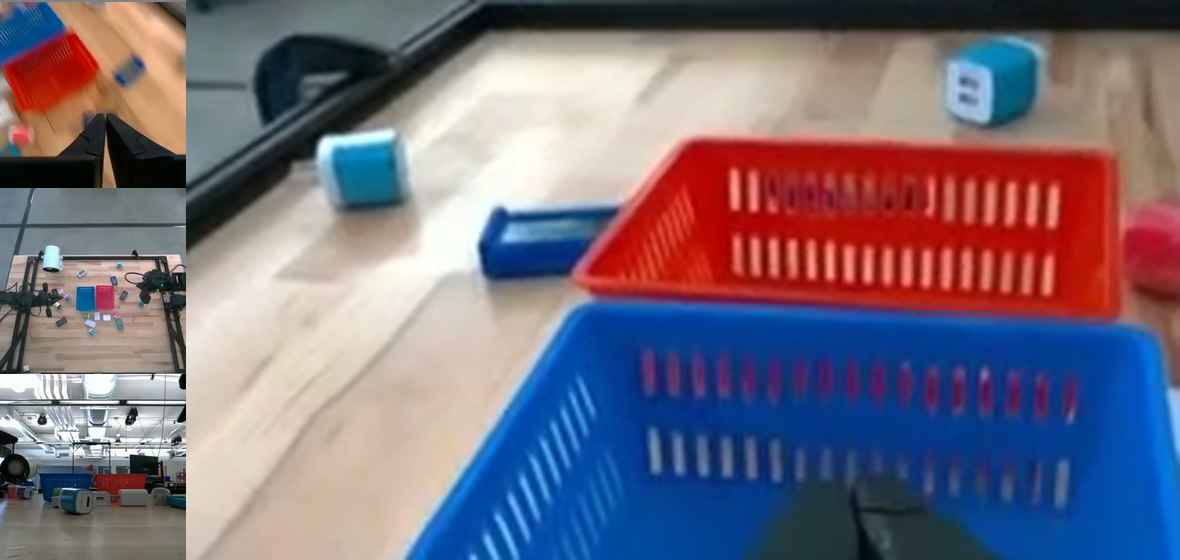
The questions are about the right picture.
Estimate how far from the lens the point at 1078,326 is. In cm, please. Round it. 29 cm.
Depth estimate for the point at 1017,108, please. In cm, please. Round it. The depth is 56 cm.
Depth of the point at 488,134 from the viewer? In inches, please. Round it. 24 in or so.
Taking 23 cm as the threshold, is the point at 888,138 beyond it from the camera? yep
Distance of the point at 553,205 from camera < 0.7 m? yep
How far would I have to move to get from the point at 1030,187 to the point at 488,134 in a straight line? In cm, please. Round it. Just about 32 cm.
